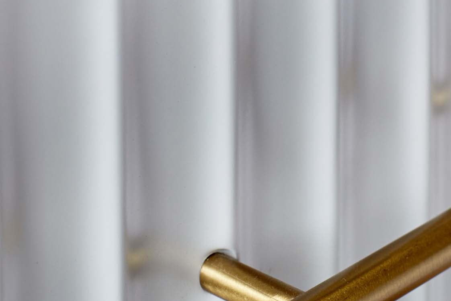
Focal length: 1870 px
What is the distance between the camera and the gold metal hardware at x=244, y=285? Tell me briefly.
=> Estimated at 474 mm.
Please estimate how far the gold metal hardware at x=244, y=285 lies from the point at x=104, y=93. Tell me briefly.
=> ~69 mm
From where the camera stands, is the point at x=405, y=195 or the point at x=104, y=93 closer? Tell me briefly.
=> The closer one is the point at x=104, y=93.
